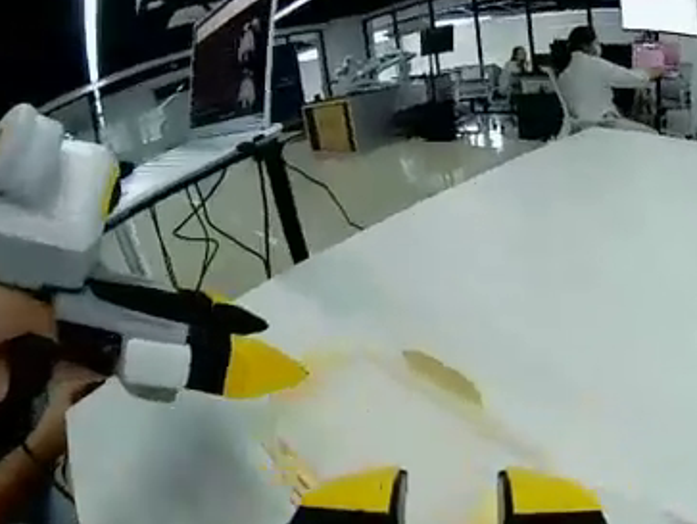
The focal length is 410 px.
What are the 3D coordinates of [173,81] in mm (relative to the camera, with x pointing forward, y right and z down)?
(4766, -2499, -2389)

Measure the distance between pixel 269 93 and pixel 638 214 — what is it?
1.578 ft

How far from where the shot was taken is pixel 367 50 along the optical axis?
18.233 feet

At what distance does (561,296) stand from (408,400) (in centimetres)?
15.8

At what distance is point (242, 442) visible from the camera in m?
0.243

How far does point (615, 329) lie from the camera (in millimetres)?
242

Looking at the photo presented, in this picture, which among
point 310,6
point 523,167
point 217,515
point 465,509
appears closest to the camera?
point 465,509

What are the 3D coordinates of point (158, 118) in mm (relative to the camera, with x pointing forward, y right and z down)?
(4765, -2635, -1875)

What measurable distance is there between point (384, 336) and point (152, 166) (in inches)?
19.99

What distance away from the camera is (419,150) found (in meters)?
3.905

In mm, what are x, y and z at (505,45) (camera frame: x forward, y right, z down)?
(4548, 1938, -2949)

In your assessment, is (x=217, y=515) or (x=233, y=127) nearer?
(x=217, y=515)

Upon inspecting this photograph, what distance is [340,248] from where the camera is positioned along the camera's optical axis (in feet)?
1.606

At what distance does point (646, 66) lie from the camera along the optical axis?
6.396ft

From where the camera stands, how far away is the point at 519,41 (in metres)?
4.407

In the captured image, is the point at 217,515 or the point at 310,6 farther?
the point at 310,6

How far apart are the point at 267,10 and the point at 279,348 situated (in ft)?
1.348

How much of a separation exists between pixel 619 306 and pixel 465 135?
4355 millimetres

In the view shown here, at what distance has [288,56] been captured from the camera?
17.397ft

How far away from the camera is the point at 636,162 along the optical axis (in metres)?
0.576

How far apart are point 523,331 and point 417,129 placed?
4537 mm

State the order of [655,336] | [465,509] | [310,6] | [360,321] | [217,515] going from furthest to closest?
1. [310,6]
2. [360,321]
3. [655,336]
4. [217,515]
5. [465,509]

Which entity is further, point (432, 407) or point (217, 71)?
point (217, 71)
